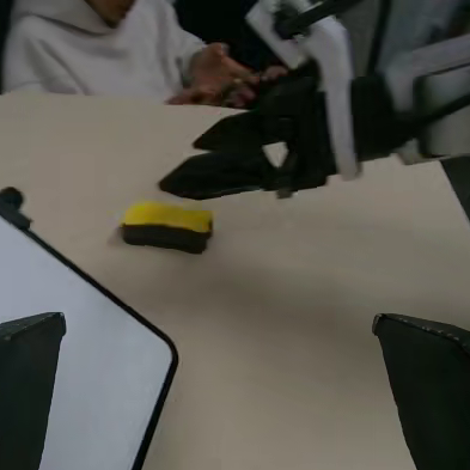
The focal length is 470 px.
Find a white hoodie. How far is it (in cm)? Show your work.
Location: (61, 50)
Endpoints: (7, 40), (196, 52)
Size in the image = √((196 - 7)² + (52 - 40)²) = 189 px
True size ≈ 35.1 cm
Distance = focal length × true size / size in the image = 470 × 35.1 / 189 = 87.3 cm
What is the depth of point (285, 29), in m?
0.236
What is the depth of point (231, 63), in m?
0.880
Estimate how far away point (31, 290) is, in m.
0.214
